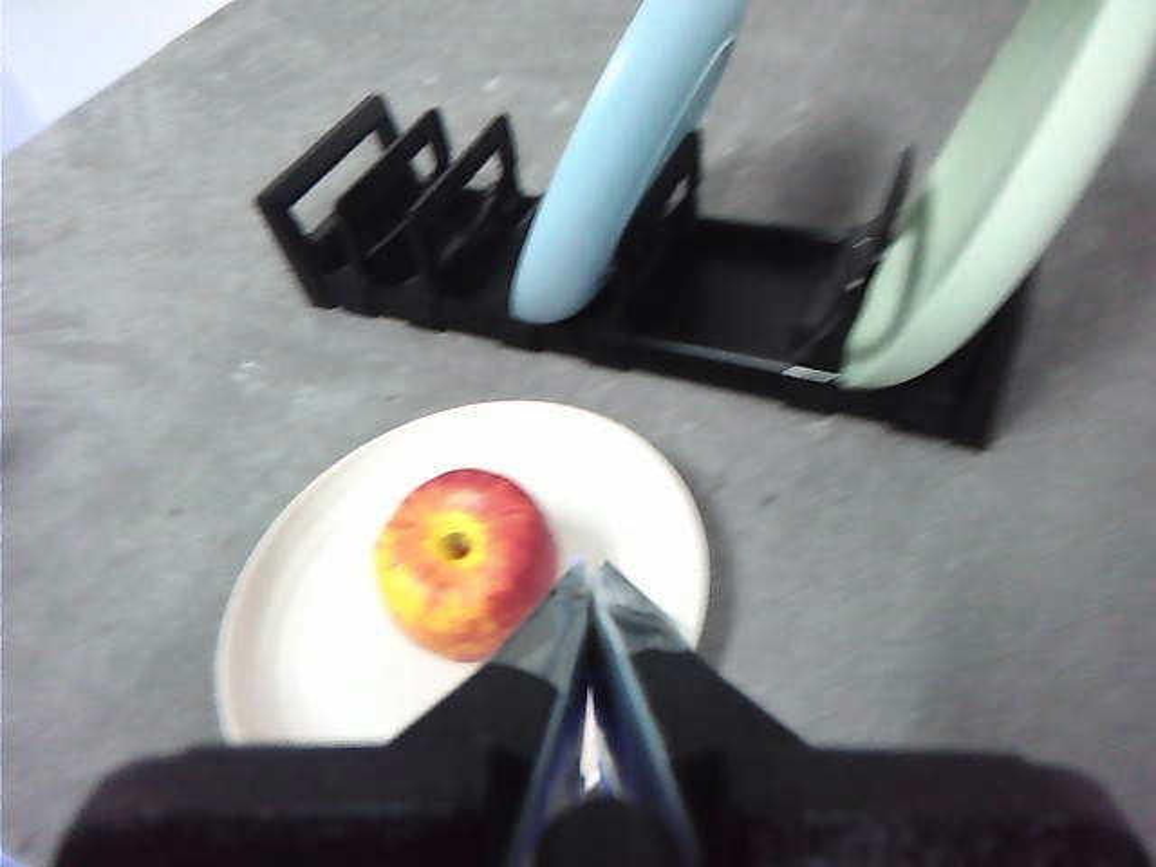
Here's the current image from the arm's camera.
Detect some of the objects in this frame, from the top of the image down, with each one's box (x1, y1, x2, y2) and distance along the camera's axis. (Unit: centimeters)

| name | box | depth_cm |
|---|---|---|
| blue plate | [509, 0, 746, 323] | 30.0 |
| black dish rack | [258, 96, 1033, 448] | 44.5 |
| white plate | [215, 401, 710, 742] | 34.3 |
| red yellow apple | [374, 468, 556, 661] | 29.6 |

